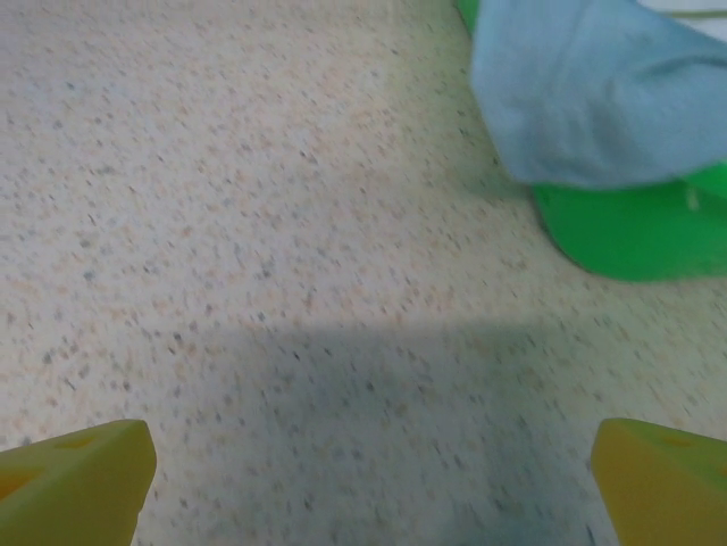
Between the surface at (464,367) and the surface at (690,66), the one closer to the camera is the surface at (690,66).
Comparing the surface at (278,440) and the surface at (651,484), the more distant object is the surface at (278,440).
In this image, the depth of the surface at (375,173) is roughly 222 mm.
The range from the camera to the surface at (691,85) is 94 mm.
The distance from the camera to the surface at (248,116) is 241 mm.
